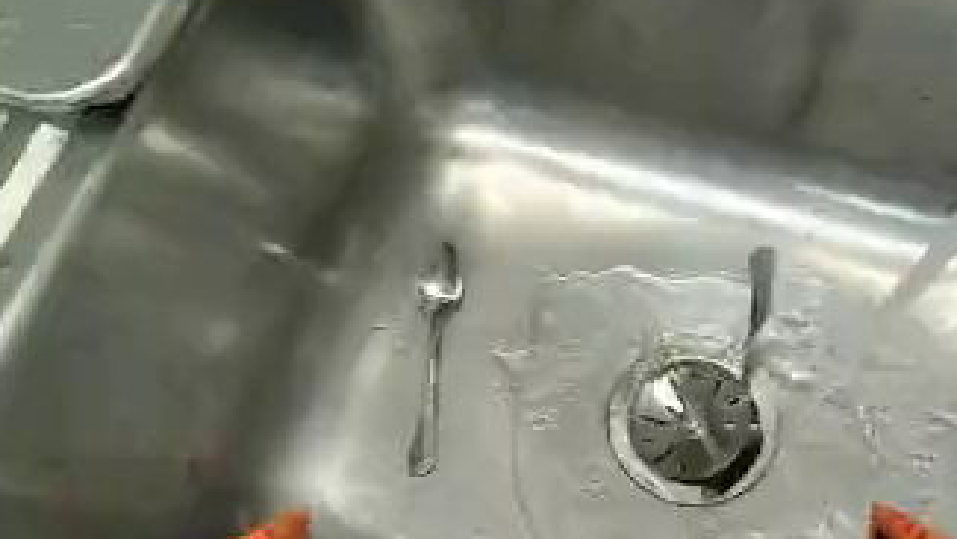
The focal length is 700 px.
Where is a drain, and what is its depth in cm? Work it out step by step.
Location: (690, 431)
Opposite edges: (611, 427), (772, 427)
Size in the image = 772 - 611 = 161 px
Actual size: about 10.7 cm
Depth = focal length * actual size / size in the image = 700 * 10.7 / 161 = 46.5 cm
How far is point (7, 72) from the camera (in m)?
0.28
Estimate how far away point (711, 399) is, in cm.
47.2
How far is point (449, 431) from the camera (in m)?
0.46
